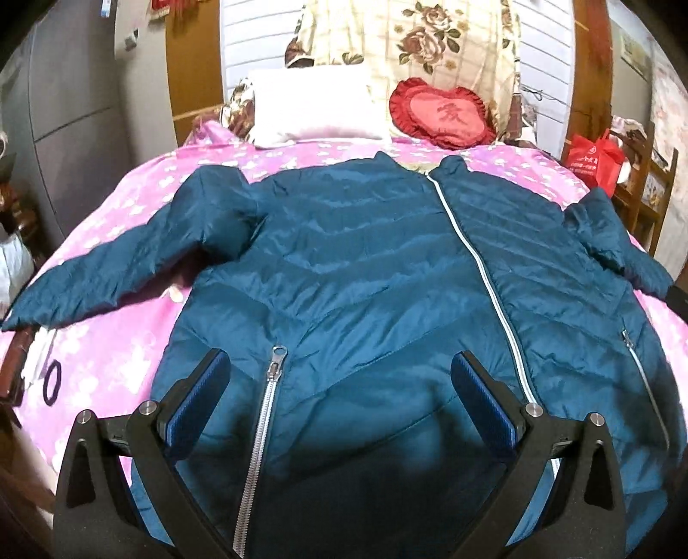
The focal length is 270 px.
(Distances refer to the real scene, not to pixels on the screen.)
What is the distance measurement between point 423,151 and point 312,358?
2.315 feet

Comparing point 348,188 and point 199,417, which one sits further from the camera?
point 348,188

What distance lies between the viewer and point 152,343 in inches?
7.29

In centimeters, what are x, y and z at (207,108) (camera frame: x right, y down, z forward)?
(-66.3, -86.5, 99.0)

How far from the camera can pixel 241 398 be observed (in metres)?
0.15

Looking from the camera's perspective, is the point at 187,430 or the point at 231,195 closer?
the point at 187,430

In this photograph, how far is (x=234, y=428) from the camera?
5.27 inches

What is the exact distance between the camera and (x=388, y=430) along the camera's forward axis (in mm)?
143

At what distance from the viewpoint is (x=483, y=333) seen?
191mm

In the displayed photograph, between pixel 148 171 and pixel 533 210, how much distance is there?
890mm

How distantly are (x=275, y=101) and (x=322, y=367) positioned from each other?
0.84 m

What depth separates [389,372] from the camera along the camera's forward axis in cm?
17.6

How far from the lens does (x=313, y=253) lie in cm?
24.9

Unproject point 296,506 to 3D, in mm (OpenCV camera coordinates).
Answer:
(-23, 119, 102)

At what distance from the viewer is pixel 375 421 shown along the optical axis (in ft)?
0.49

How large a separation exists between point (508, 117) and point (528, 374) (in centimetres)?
111.8

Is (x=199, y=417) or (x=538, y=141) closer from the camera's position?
(x=199, y=417)
